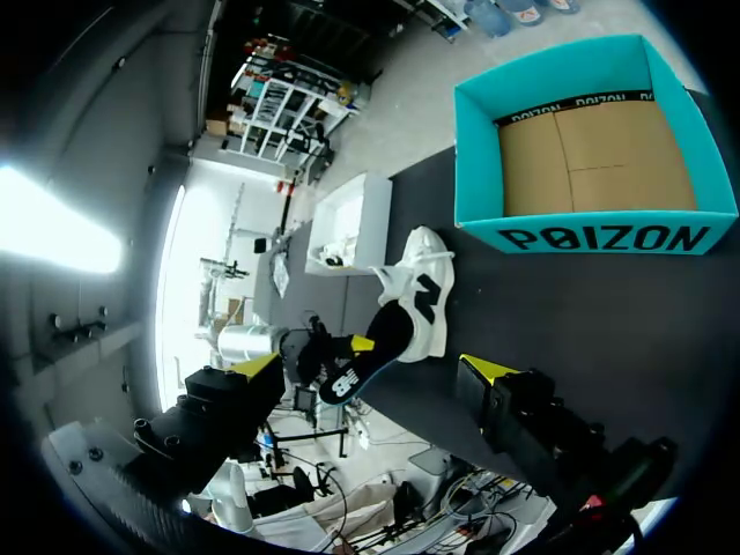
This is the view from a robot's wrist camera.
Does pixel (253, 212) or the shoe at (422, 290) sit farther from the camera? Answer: Pixel (253, 212).
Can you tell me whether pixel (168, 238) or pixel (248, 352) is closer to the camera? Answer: Pixel (248, 352).
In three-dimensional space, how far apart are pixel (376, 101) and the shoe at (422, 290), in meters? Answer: 3.20 metres.
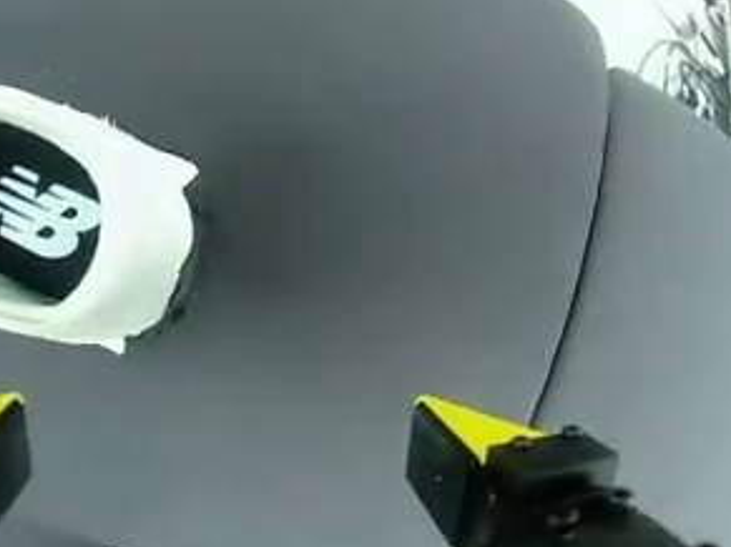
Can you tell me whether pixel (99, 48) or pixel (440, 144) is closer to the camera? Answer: Pixel (99, 48).
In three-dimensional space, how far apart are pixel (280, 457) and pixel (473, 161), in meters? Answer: 0.18 metres.
